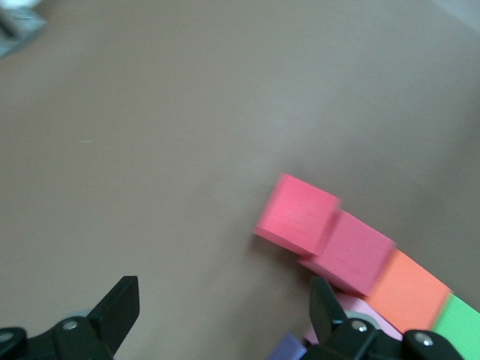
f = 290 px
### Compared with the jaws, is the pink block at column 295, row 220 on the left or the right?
Right

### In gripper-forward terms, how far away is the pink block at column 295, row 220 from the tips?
0.119m

